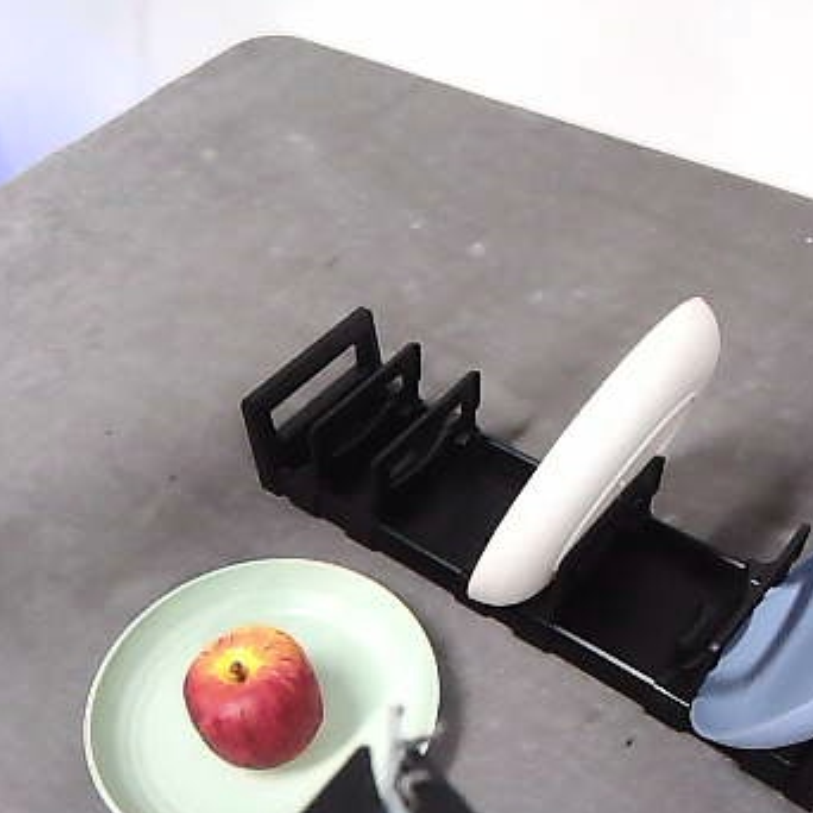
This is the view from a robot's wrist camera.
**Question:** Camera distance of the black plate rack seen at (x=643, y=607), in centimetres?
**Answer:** 63.7

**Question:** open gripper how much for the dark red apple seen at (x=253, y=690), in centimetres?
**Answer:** 6.6

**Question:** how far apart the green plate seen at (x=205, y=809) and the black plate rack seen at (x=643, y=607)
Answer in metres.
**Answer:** 0.278

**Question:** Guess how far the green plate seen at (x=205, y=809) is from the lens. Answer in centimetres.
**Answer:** 57.5

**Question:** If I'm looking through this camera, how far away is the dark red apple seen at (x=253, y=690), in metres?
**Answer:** 0.547

